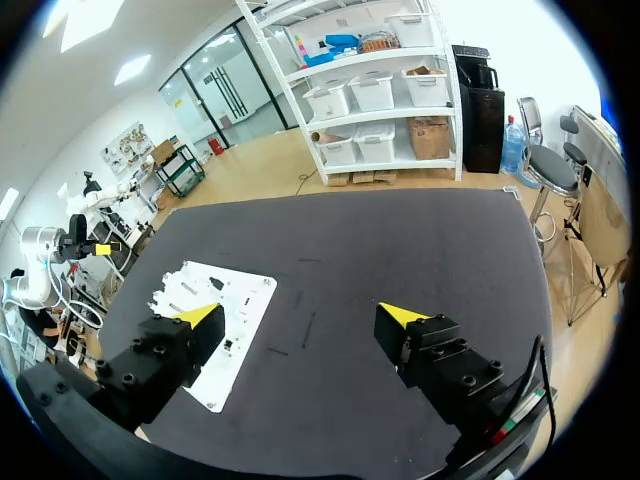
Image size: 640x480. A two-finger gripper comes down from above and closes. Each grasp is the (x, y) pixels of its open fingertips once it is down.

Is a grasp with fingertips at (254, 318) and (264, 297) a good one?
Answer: No

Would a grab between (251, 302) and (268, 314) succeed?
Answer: Yes

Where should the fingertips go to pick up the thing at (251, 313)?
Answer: [[250, 329], [266, 285]]

